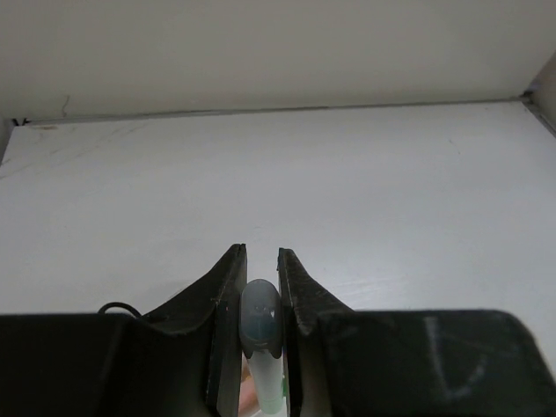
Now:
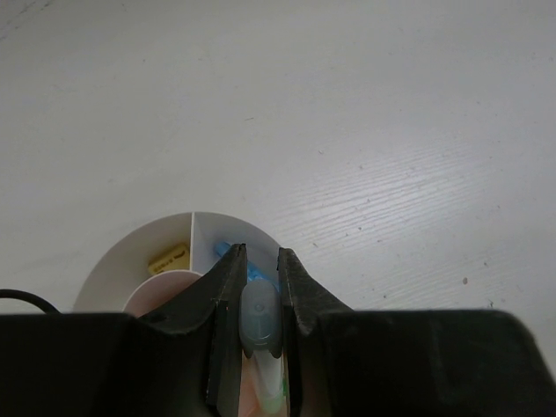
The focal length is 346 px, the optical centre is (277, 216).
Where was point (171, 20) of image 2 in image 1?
[212, 154]
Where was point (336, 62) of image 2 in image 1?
[316, 199]
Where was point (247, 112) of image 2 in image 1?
[255, 222]
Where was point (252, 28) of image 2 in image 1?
[265, 168]
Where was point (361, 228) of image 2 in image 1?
hidden
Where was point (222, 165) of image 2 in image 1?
hidden
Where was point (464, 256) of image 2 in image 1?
hidden
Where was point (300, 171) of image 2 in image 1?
hidden
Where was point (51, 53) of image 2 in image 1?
[129, 161]
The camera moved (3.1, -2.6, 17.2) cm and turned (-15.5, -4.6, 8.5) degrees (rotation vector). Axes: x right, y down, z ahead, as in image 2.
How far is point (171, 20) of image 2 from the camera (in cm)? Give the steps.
Same point in image 1: (212, 154)
Lens distortion: small
Corrected for the turn = (212, 154) rotated by (15.5, 4.6, -8.5) degrees = (220, 61)
Parallax in x = 220 − 171 = 49 px
Pixels from centre = 220 − 277 = -57 px
Depth = (focal length × move right − pixels from centre × move ahead) ÷ parallax = (346 × 3.1 − (-57) × 17.2) ÷ 49 = (1072.6 − (-980.4)) ÷ 49 = 2053 ÷ 49 = 41.9 cm
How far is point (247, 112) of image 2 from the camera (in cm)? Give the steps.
Same point in image 1: (255, 222)
Lens distortion: small
Corrected for the turn = (255, 222) rotated by (15.5, 4.6, -8.5) degrees = (277, 128)
Parallax in x = 277 − 247 = 30 px
Pixels from centre = 277 − 277 = 0 px
Depth = (focal length × move right − pixels from centre × move ahead) ÷ parallax = (346 × 3.1 − 0 × 17.2) ÷ 30 = (1072.6 − 0) ÷ 30 = 1072.6 ÷ 30 = 35.8 cm
